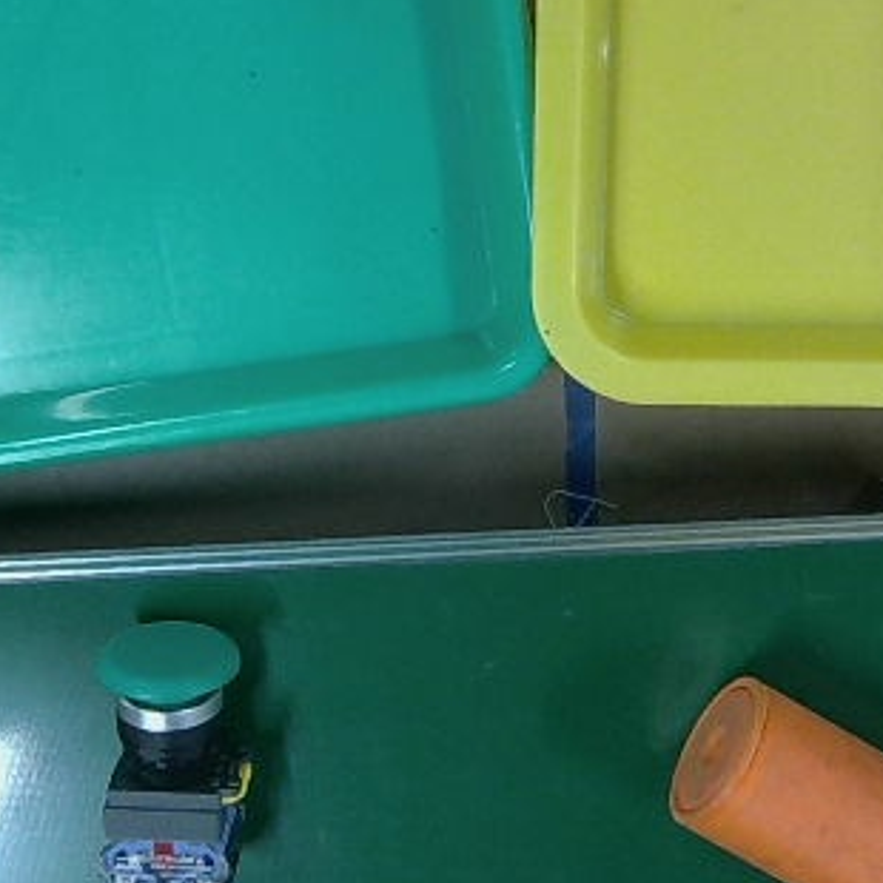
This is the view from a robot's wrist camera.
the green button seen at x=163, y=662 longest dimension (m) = 0.038
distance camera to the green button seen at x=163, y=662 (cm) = 37.0
